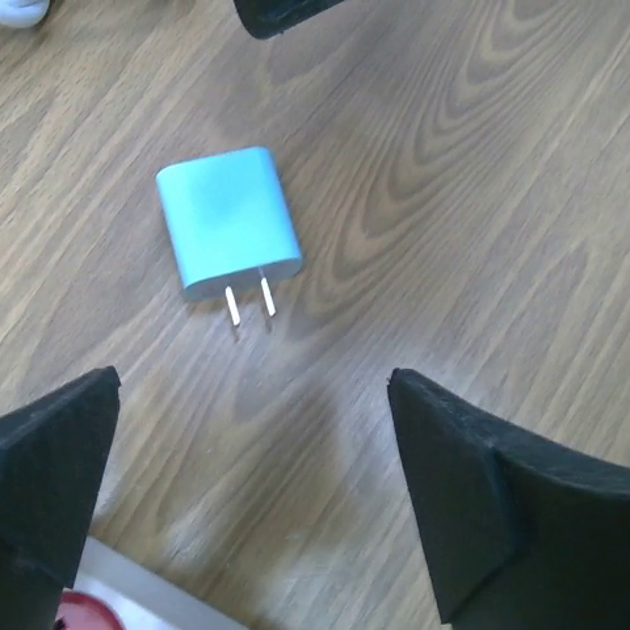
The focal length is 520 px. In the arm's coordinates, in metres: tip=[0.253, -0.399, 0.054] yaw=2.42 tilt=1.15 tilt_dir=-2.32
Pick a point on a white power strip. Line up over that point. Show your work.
White power strip: pixel (146, 603)
Where the gripper would land: (251, 394)
Offset right in the picture ~ -0.031 m
Offset up in the picture ~ -0.063 m
Picture right, in the arm's axes = (cos(yaw), sin(yaw)) = (cos(2.42), sin(2.42)) = (-0.751, 0.661)
Picture up, in the arm's axes = (-sin(yaw), cos(yaw)) = (-0.661, -0.751)
Move = offset right * picture right + offset up * picture up = -0.031 * (-0.751, 0.661) + (-0.063) * (-0.661, -0.751) = (0.065, 0.027) m
Goal = tip + move = (0.253, -0.399) + (0.065, 0.027) = (0.318, -0.372) m
Length of the move = sqrt(0.065**2 + 0.027**2) = 0.070 m
Lined up to begin with (within 0.02 m)? 0.070 >= 0.02, so no
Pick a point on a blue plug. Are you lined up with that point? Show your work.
Blue plug: pixel (231, 229)
Where the gripper would land: (251, 394)
Offset right in the picture ~ -0.007 m
Offset up in the picture ~ 0.051 m
Picture right, in the arm's axes = (cos(yaw), sin(yaw)) = (cos(2.42), sin(2.42)) = (-0.751, 0.661)
Picture up, in the arm's axes = (-sin(yaw), cos(yaw)) = (-0.661, -0.751)
Move = offset right * picture right + offset up * picture up = -0.007 * (-0.751, 0.661) + 0.051 * (-0.661, -0.751) = (-0.028, -0.043) m
Goal = tip + move = (0.253, -0.399) + (-0.028, -0.043) = (0.225, -0.442) m
Length of the move = sqrt((-0.028)**2 + (-0.043)**2) = 0.051 m
Lined up (within 0.02 m)? 0.051 >= 0.02, so no
